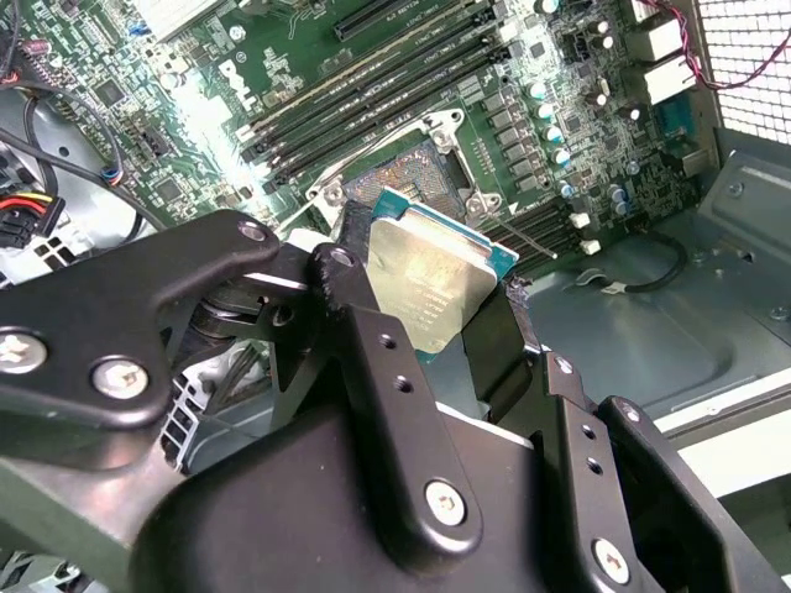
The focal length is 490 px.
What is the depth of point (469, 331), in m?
0.152
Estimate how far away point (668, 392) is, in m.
0.208
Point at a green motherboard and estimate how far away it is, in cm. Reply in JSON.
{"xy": [273, 110], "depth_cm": 27.0}
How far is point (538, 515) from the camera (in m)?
0.078
